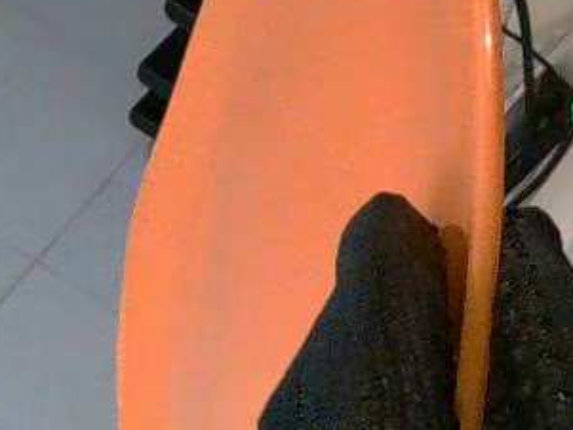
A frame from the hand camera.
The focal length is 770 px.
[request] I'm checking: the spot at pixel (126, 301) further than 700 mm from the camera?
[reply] No.
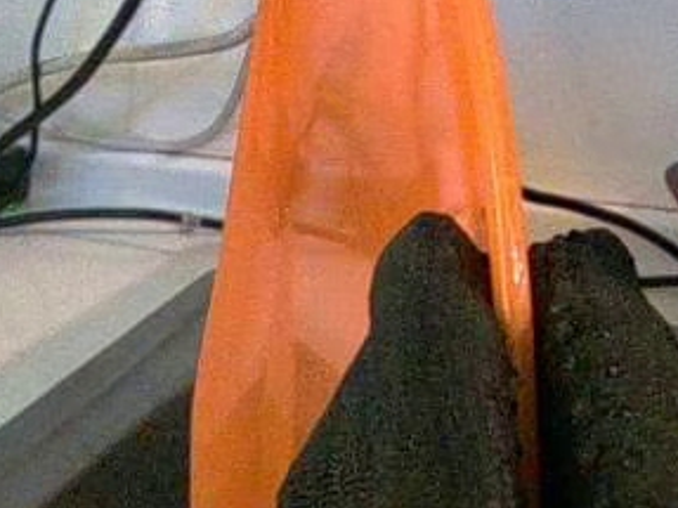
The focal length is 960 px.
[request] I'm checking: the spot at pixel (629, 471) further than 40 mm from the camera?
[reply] Yes.
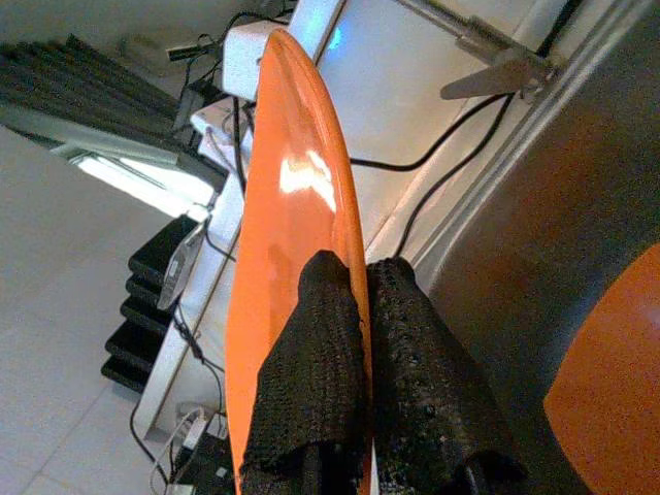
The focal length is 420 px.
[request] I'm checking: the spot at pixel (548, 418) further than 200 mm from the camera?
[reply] Yes.
